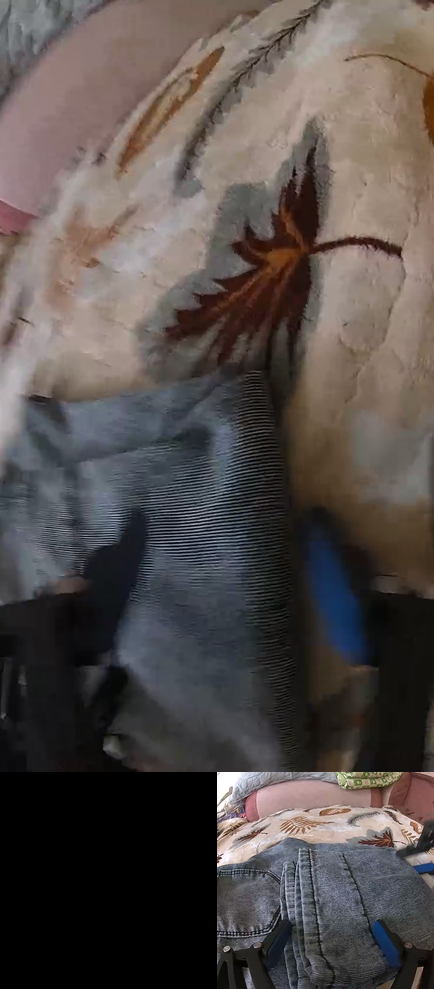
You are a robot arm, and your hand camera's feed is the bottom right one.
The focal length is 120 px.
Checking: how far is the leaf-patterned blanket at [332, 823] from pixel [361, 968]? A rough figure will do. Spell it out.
thirty-three centimetres

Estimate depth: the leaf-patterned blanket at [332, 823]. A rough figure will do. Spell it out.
thirty-one centimetres

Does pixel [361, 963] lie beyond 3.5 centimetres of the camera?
yes

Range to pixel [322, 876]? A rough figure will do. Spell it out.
thirteen centimetres

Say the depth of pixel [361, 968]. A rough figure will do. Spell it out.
seven centimetres

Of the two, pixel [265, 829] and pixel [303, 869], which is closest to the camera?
pixel [303, 869]

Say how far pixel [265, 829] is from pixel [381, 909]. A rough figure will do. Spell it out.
thirty-seven centimetres

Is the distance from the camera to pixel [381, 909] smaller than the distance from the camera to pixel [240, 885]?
yes

